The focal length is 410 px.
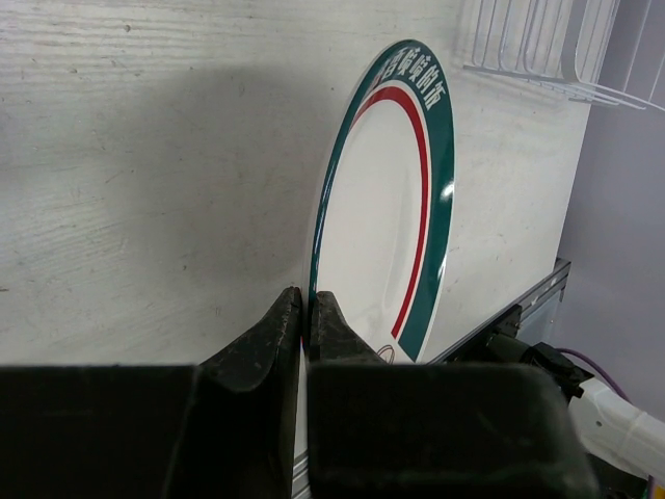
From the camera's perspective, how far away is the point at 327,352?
0.288ft

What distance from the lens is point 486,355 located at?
624mm

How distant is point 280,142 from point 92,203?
0.125m

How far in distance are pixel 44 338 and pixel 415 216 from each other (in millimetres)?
230

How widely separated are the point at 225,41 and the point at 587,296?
81.7cm

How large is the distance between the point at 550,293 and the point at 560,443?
2.820 feet

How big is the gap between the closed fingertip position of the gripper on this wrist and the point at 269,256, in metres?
0.166

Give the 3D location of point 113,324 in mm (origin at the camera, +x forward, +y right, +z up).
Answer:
(249, -129, -44)

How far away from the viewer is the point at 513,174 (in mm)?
530

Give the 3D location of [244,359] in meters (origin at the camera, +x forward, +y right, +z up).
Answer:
(0.083, -0.016, -0.022)

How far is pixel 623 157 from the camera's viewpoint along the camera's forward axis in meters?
0.656

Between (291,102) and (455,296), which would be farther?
(455,296)

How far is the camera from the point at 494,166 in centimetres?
49.1

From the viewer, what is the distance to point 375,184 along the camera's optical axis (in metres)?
0.225

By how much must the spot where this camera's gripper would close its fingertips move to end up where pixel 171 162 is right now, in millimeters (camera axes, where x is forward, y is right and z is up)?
(91, -85, 70)

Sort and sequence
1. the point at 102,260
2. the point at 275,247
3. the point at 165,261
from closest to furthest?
1. the point at 102,260
2. the point at 165,261
3. the point at 275,247

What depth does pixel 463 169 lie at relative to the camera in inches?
17.65

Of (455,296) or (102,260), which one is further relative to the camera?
(455,296)

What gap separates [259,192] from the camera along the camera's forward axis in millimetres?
286

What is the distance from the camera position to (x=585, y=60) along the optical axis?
54.0 centimetres

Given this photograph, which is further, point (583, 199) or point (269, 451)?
point (583, 199)

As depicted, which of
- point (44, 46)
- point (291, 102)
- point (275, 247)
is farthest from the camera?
point (275, 247)

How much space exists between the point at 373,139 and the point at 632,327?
787 mm

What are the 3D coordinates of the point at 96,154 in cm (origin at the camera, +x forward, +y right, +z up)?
(21.3, -12.0, 5.2)

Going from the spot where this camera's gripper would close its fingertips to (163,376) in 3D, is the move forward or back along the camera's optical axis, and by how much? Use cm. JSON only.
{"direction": "back", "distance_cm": 11.6}

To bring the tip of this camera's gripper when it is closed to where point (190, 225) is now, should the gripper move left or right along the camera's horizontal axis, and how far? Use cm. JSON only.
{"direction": "left", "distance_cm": 8.0}

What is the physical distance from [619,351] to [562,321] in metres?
0.109
